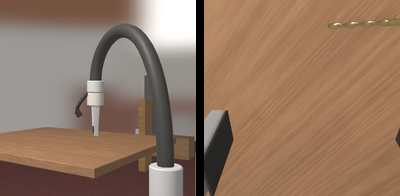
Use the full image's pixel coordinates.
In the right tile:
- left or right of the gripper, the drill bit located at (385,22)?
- right
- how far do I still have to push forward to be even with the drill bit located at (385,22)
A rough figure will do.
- 5cm
